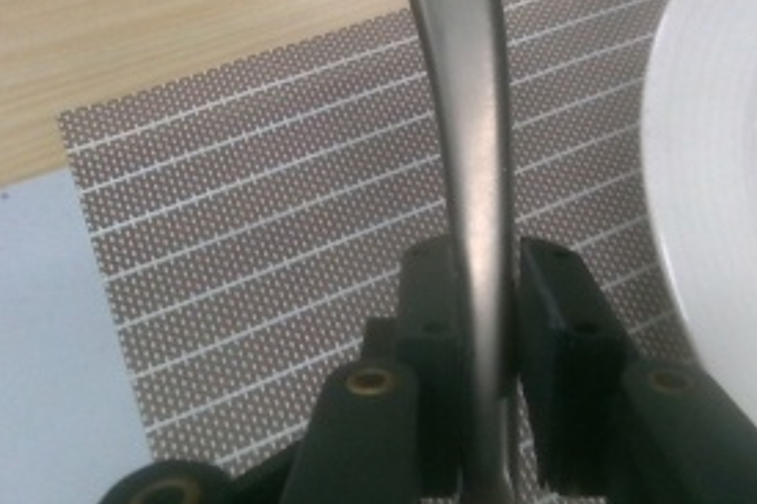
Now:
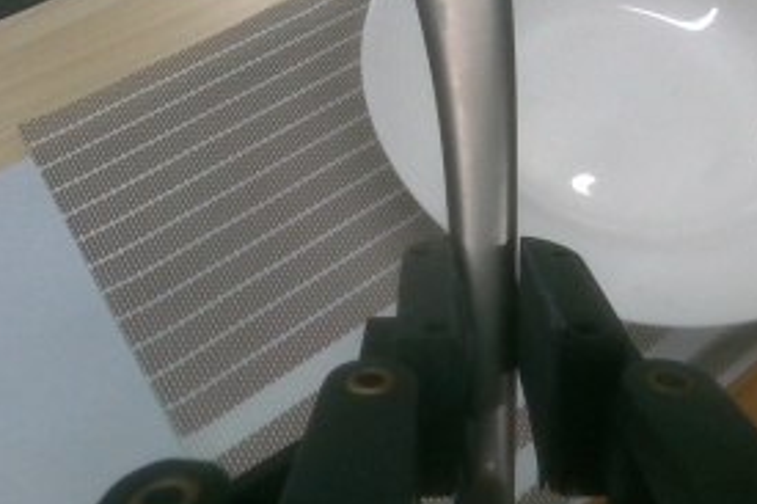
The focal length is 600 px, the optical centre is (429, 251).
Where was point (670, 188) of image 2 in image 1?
out of view
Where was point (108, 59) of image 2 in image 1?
[204, 22]
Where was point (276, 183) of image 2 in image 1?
hidden
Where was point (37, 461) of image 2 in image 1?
out of view
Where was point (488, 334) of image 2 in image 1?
moved
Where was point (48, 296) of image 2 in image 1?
[61, 416]
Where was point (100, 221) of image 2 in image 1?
[160, 298]
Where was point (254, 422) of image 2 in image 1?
out of view
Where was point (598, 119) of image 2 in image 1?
out of view
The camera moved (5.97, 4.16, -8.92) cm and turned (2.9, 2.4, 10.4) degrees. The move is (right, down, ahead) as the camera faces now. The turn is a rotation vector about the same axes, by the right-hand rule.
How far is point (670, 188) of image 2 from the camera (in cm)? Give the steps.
In image 1: out of view, so can't triangulate
Depth by eye ~ 23.8 cm
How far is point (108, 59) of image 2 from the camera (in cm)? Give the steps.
In image 1: (204, 22)
Lens distortion: small
With the camera's turn undone = (204, 22) rotated by (-2.9, -2.4, -10.4) degrees = (144, 99)
Disparity in y = 99 - 59 = 40 px
Pixels from centre = 99 - 251 = -152 px
Depth = (focal length * move down - pixels from centre * move ahead) / disparity = (600 * 4.16 - (-152) * (-8.92)) / 40 = (2496 - 1355.84) / 40 = 1140.16 / 40 = 28.5 cm
